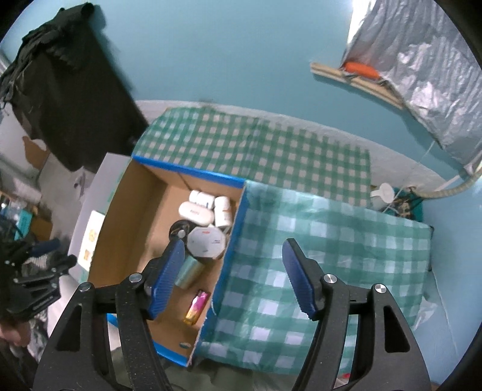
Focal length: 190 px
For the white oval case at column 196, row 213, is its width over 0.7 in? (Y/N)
Y.
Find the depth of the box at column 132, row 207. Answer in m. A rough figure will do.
0.34 m.
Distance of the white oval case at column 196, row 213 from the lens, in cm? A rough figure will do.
35 cm.
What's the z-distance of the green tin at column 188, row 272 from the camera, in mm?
293 mm.
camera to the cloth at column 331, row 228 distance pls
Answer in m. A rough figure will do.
0.34 m.
